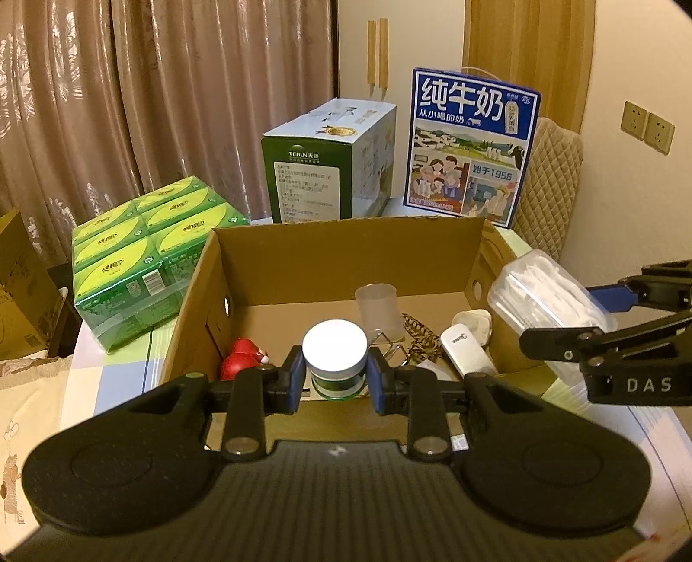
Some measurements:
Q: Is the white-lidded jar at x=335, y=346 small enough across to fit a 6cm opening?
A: yep
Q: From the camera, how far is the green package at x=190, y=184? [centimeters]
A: approx. 52.5cm
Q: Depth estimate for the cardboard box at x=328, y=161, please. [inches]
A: approx. 14.9in
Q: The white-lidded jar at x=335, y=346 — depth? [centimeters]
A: approx. 14.5cm
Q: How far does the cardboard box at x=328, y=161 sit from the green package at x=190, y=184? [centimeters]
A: approx. 29.3cm
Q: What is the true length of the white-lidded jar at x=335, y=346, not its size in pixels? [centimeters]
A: approx. 4.0cm
